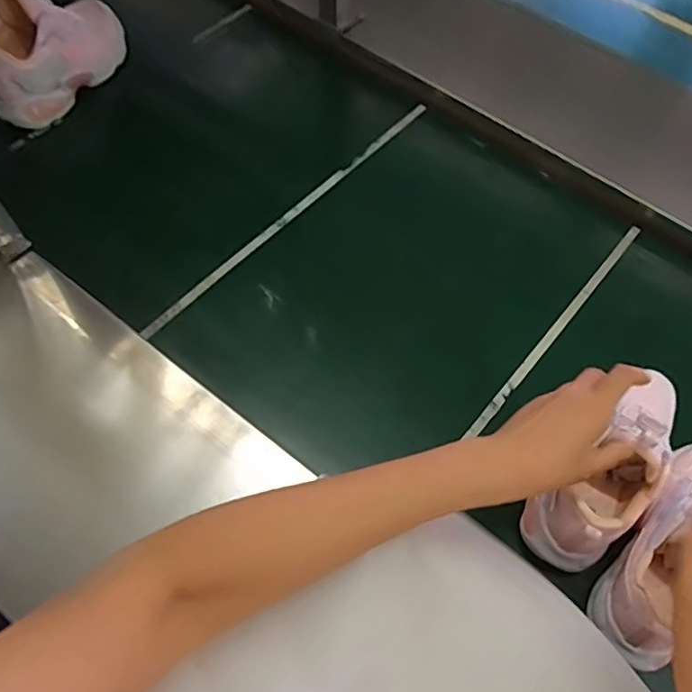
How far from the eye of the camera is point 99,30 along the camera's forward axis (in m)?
0.806

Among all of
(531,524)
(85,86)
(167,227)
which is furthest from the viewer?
(167,227)

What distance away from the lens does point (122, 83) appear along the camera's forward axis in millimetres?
864

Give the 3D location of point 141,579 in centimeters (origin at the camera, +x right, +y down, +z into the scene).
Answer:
(-11.1, 12.8, 30.9)

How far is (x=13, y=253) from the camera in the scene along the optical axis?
24.89 inches

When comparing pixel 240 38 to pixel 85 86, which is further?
pixel 240 38

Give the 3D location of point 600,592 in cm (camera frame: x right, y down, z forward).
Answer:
(21.6, 20.9, 45.8)

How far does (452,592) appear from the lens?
38.3 centimetres

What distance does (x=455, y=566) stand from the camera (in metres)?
0.393

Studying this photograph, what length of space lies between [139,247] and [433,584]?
90.5 cm

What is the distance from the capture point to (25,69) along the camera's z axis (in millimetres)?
742

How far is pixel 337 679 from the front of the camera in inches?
13.56

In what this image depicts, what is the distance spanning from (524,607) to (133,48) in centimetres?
85.9

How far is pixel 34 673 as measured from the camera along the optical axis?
0.261 m

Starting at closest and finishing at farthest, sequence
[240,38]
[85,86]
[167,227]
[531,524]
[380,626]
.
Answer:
[380,626] → [531,524] → [85,86] → [240,38] → [167,227]

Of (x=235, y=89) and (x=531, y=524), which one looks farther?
(x=235, y=89)

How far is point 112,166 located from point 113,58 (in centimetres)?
17.1

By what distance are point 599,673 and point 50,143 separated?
869 millimetres

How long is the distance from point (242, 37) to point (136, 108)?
19.5cm

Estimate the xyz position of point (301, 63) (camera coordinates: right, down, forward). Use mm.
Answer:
(-71, -466, 1039)

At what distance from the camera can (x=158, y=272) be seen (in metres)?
1.167

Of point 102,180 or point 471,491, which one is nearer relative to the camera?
point 471,491

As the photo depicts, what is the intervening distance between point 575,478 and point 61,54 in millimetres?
765
